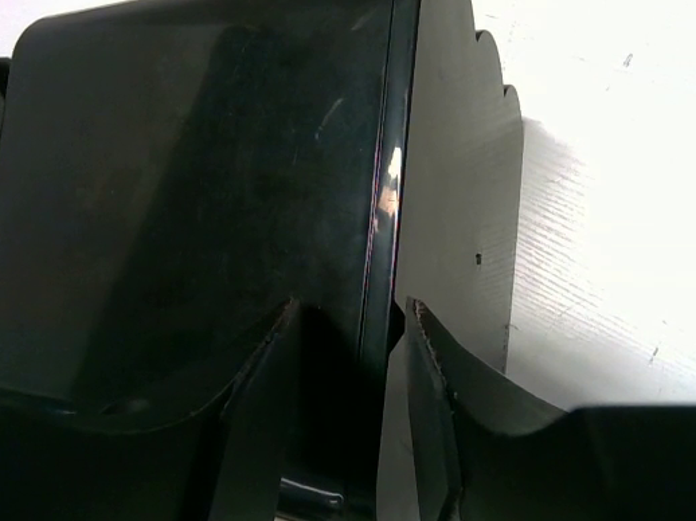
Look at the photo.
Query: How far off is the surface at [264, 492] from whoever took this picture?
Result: Approximately 101 millimetres
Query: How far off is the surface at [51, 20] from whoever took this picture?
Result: Approximately 224 millimetres
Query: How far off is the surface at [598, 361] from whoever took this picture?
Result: Approximately 280 millimetres
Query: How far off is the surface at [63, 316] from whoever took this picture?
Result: Approximately 196 millimetres
